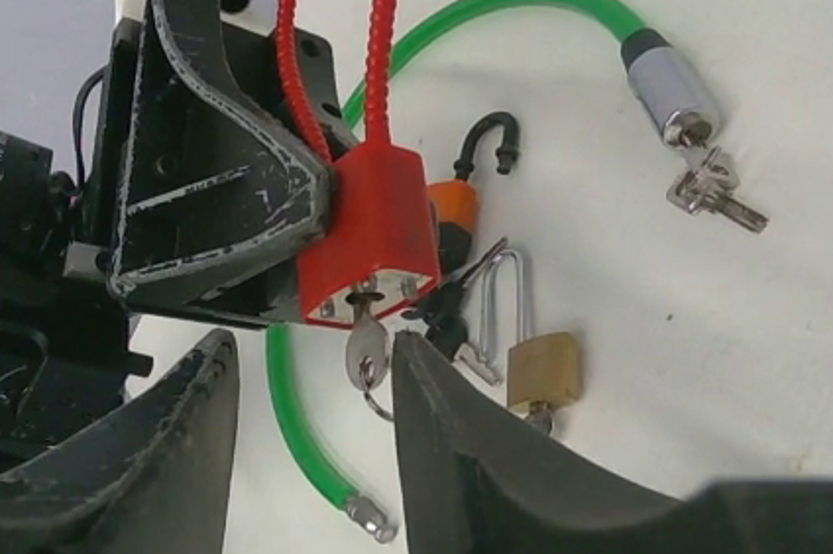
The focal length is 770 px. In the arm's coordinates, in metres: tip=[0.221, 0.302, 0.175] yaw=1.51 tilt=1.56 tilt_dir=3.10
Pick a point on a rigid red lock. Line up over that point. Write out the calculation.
Rigid red lock: at (372, 240)
Where the gripper would land: (368, 370)
Error right in the image: about 0.015 m
Error up in the image: about 0.019 m
Image right, in the arm's axes = (cos(yaw), sin(yaw)) = (cos(1.51), sin(1.51)) = (0.061, 0.998)
Image up, in the arm's axes = (-sin(yaw), cos(yaw)) = (-0.998, 0.061)
Move = error right * image right + error up * image up = 0.015 * (0.061, 0.998) + 0.019 * (-0.998, 0.061) = (-0.018, 0.016) m
Goal = tip + move = (0.221, 0.302) + (-0.018, 0.016) = (0.203, 0.318) m
Distance to move = sqrt((-0.018)^2 + 0.016^2) = 0.024 m
Already lined up (within 0.02 m)? 0.024 >= 0.02, so no
